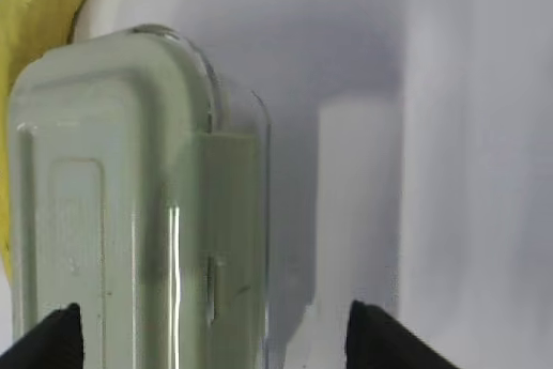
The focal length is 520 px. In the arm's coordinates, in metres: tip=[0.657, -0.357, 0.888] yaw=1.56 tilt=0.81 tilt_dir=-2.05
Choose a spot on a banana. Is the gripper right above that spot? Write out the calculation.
Banana: pixel (27, 25)
Spot straight below the gripper: (351, 292)
Gap right in the image: about -0.155 m
Gap up in the image: about 0.108 m
Image right, in the arm's axes = (cos(yaw), sin(yaw)) = (cos(1.56), sin(1.56)) = (0.011, 1.000)
Image up, in the arm's axes = (-sin(yaw), cos(yaw)) = (-1.000, 0.011)
Move = gap right * image right + gap up * image up = -0.155 * (0.011, 1.000) + 0.108 * (-1.000, 0.011) = (-0.110, -0.154) m
Target = tip + move = (0.657, -0.357) + (-0.110, -0.154) = (0.547, -0.511) m
Distance to move = sqrt((-0.110)^2 + (-0.154)^2) = 0.189 m
Lined up (within 0.02 m)? 0.189 >= 0.02, so no
